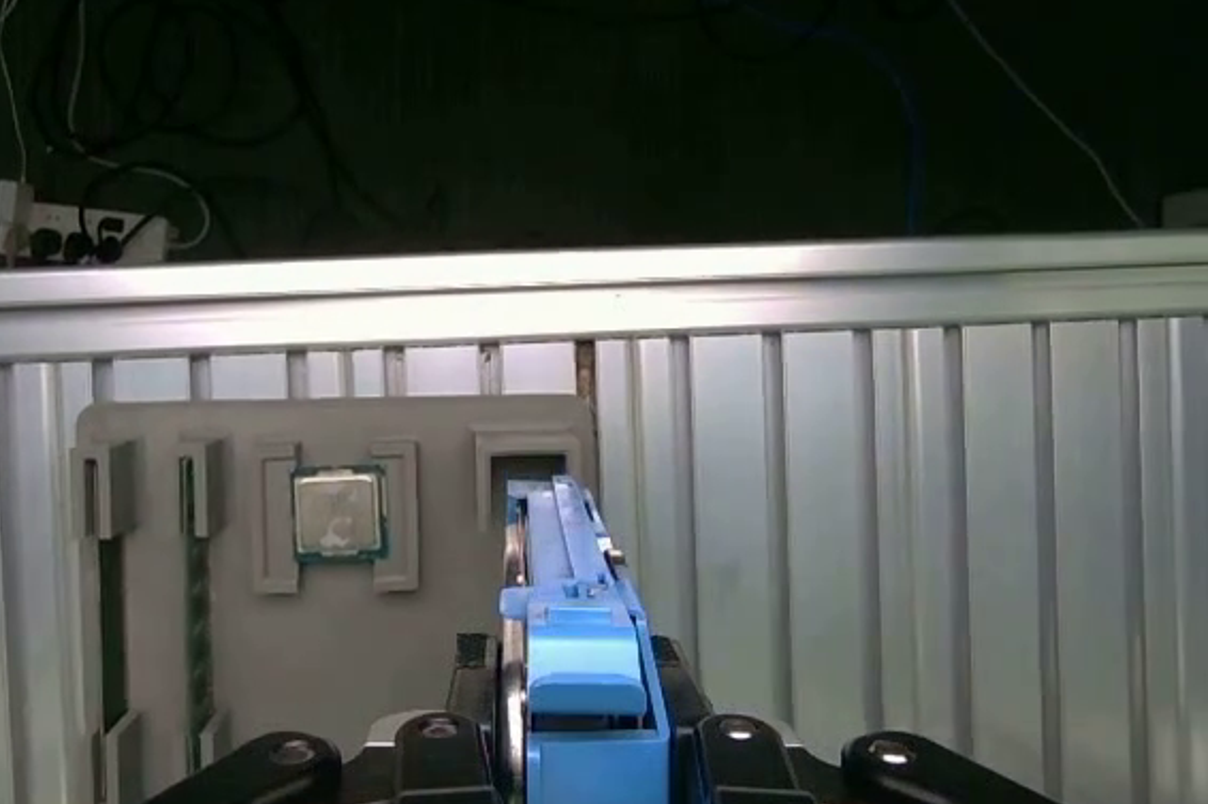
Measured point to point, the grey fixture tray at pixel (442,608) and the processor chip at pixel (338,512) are 5.8 centimetres apart.
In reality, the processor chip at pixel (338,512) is 3.6 centimetres wide.
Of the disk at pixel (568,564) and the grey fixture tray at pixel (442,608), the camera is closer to the disk.
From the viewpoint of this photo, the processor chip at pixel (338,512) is 32.7 centimetres away.
